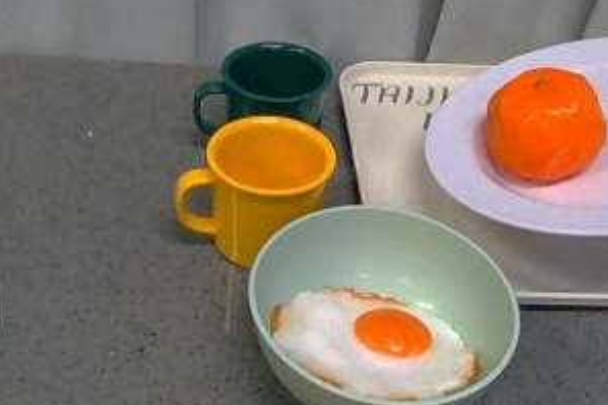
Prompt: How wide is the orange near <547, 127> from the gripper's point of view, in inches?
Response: 3 inches

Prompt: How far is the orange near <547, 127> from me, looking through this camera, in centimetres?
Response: 49 centimetres

